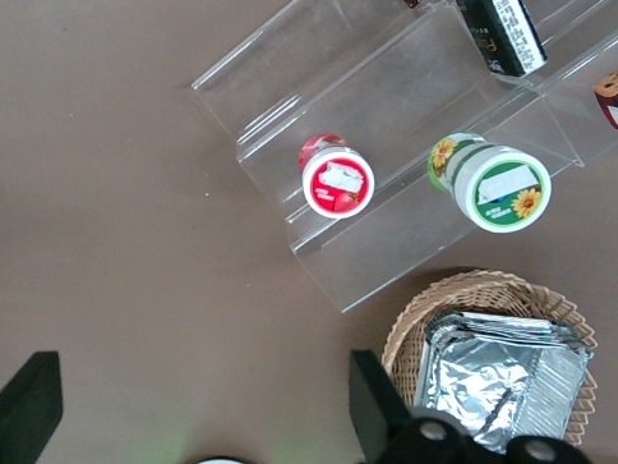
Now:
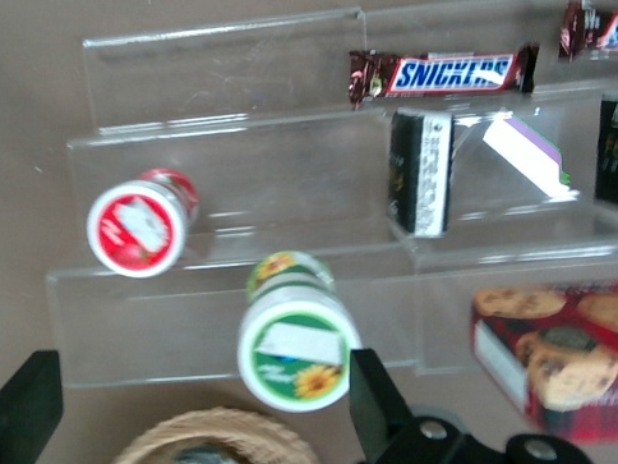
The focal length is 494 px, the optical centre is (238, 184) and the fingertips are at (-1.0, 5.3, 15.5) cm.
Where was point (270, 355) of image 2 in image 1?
[488, 203]
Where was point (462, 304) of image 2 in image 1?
[588, 101]
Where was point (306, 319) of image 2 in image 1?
[499, 167]
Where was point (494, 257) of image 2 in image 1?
[593, 54]
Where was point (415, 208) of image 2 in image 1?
[516, 55]
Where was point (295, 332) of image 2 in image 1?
[497, 180]
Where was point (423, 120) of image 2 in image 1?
out of view
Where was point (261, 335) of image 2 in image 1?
[476, 194]
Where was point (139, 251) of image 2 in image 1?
[349, 195]
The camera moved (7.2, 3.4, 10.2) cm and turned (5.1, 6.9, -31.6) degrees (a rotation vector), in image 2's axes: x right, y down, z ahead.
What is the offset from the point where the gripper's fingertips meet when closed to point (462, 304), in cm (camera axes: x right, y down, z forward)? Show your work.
Match in image 1: (588, 101)
Lens distortion: small, but there's too little parallax to triangulate reliably
Estimated depth ~ 30.2 cm
Right of the camera ~ 13.9 cm
Down from the camera ~ 7.4 cm
Offset = (right, down, depth) - fingertips = (13.9, 7.4, 30.2) - (-1.0, 5.3, 15.5) = (14.9, 2.1, 14.7) cm
Between the fingers? no
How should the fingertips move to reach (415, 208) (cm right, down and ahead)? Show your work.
Match in image 1: (516, 55)
Lens distortion: too large to triangulate
Estimated depth ~ 29.8 cm
Right of the camera = (x - centre x) * depth / focal length = (415 - 238) * 29.8 / 494 = 10.7 cm
Down from the camera = (y - centre y) * depth / focal length = (208 - 184) * 29.8 / 494 = 1.4 cm
Offset = (right, down, depth) - fingertips = (10.7, 1.4, 29.8) - (-1.0, 5.3, 15.5) = (11.7, -3.9, 14.3) cm
Between the fingers? no
